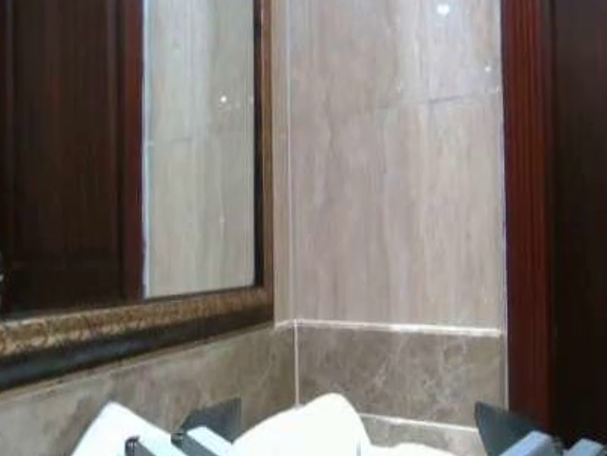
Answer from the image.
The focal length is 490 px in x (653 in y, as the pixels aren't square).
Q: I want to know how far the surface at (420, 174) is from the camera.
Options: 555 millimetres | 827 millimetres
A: 827 millimetres
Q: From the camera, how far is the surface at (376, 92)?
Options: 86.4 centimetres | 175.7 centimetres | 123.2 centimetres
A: 86.4 centimetres
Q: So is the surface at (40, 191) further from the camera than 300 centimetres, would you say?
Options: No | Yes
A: No
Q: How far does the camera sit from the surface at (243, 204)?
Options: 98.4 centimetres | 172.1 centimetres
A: 98.4 centimetres
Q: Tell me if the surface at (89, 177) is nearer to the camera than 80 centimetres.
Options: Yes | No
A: No
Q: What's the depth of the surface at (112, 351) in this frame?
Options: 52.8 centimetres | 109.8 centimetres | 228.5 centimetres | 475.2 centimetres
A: 52.8 centimetres
